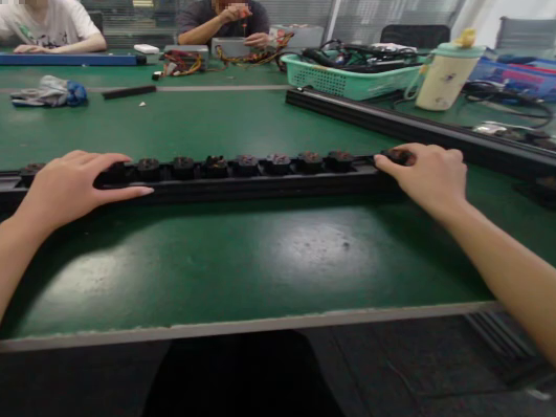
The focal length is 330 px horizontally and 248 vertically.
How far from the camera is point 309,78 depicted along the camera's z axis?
85.4cm

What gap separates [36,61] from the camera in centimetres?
94.6

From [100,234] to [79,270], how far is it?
5.3 centimetres

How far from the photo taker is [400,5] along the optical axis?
15.510ft

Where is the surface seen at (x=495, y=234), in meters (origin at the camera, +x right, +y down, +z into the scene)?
(0.193, 0.026, 0.354)

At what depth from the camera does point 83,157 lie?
324mm

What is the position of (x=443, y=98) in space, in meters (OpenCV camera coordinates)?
(0.374, -0.336, 0.781)

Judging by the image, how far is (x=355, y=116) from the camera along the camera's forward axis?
0.70 meters

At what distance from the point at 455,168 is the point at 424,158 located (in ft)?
0.12

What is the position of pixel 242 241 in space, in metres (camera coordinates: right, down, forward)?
(-0.041, 0.047, 0.371)

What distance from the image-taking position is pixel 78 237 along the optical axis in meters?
0.34

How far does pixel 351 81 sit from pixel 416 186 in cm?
55.6

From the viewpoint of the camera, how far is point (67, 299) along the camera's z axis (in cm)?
28.2

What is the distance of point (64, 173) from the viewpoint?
30.2 centimetres

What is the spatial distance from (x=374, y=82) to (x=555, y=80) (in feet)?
1.53

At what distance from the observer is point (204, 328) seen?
0.28 metres
